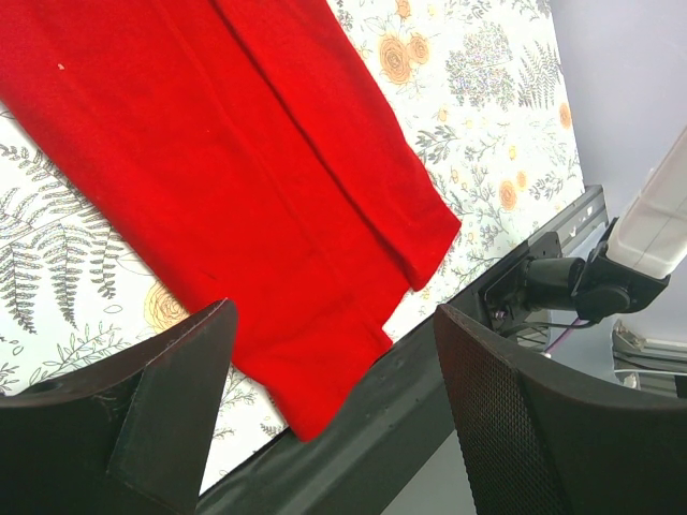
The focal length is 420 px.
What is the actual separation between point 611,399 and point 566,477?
0.01m

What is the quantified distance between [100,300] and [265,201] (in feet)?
0.40

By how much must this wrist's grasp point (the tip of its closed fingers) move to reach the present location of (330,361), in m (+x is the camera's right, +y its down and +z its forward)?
(-0.002, 0.058, 0.173)

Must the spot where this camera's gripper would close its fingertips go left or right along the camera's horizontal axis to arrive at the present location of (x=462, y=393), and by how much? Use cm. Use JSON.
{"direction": "right", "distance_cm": 3.6}

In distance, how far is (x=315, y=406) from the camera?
0.31m

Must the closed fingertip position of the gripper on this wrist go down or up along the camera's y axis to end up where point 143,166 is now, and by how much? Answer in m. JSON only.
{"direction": "up", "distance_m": 0.072}

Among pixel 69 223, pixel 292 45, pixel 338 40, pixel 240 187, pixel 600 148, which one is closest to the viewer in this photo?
pixel 69 223

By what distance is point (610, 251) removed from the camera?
0.40 metres

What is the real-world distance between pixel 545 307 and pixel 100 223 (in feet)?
1.55

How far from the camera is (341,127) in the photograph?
335 mm

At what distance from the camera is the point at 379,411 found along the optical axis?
14.14 inches

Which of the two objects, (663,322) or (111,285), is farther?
(663,322)

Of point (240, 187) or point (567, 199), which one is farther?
point (567, 199)

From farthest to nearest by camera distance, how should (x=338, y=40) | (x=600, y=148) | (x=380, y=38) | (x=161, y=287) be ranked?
(x=600, y=148)
(x=380, y=38)
(x=338, y=40)
(x=161, y=287)

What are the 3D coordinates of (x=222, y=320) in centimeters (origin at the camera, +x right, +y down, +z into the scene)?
(-3.7, 1.9, 13.7)

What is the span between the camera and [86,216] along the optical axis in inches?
8.84

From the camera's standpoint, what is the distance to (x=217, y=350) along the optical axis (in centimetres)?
13.2

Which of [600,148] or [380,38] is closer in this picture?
[380,38]

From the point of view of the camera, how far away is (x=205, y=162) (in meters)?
0.26

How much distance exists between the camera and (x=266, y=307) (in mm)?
290

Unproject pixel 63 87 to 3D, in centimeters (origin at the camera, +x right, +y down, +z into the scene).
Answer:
(-14.0, -9.0, 21.5)

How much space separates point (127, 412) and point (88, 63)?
220 mm

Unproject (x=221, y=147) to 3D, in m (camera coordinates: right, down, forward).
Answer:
(-0.073, -0.074, 0.272)

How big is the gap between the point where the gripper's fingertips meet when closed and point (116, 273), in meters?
0.15

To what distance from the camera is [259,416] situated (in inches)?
11.31

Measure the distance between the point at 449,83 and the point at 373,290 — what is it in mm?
241

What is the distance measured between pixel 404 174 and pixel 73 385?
33.6cm
